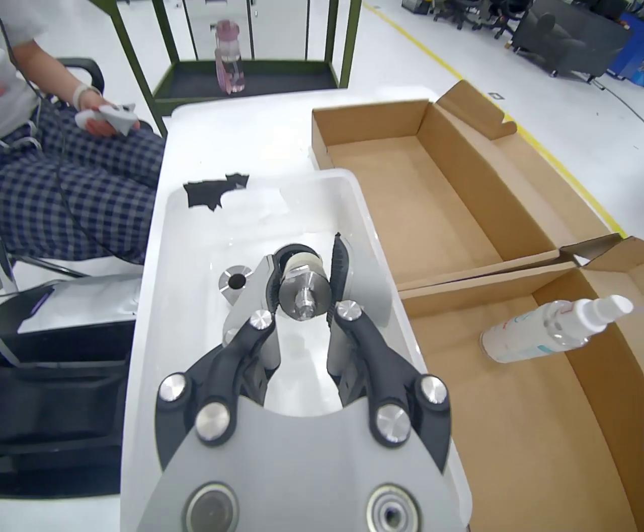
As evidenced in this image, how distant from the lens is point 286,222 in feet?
1.007

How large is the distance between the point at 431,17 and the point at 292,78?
12.090ft

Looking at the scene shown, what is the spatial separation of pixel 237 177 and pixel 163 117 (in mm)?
810

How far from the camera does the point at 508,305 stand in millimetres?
279

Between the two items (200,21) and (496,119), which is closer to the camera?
(496,119)

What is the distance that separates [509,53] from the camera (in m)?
2.479

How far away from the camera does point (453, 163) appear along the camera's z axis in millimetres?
370

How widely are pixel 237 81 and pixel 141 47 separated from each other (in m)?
2.350

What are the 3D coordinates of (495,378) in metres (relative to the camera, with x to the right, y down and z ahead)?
(0.195, 0.130, 0.239)

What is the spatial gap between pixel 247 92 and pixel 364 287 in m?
1.054

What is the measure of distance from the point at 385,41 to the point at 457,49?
2.645 ft

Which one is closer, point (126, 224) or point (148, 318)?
point (148, 318)

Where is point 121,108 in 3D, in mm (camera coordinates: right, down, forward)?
(-404, -314, 488)

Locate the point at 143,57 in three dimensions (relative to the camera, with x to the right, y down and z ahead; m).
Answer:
(-1.540, -1.829, 2.077)

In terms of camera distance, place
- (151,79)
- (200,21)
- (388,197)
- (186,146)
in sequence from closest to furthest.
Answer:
(388,197) → (186,146) → (200,21) → (151,79)

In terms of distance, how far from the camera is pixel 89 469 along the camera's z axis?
41.8cm

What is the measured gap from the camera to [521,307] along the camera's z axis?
27.7cm

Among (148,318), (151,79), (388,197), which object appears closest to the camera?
(148,318)

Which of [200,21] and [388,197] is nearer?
[388,197]

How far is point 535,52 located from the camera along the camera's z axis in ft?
7.534

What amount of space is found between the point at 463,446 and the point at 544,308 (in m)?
0.146

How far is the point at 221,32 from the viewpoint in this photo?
30.50 inches

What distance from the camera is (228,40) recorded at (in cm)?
79.1
